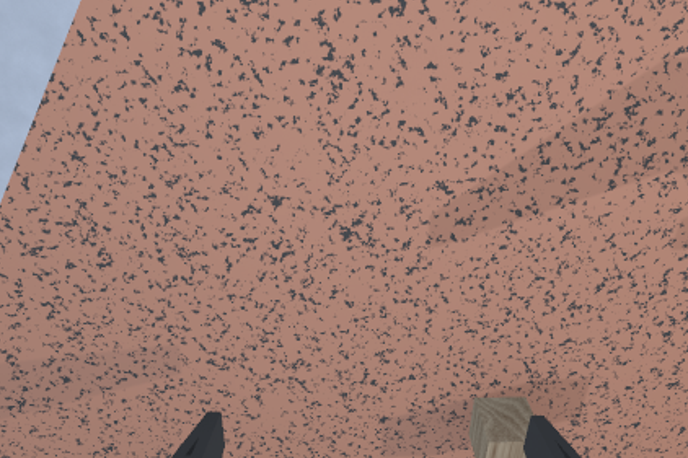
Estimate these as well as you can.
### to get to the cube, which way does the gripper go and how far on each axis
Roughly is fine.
6 cm right, 6 cm down, 5 cm forward

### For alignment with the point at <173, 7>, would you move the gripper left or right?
left

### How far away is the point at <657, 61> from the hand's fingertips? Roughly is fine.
about 16 cm

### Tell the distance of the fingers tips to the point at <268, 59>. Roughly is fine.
about 13 cm

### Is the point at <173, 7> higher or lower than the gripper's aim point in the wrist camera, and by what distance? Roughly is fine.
12 cm up

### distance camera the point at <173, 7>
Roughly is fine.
about 15 cm

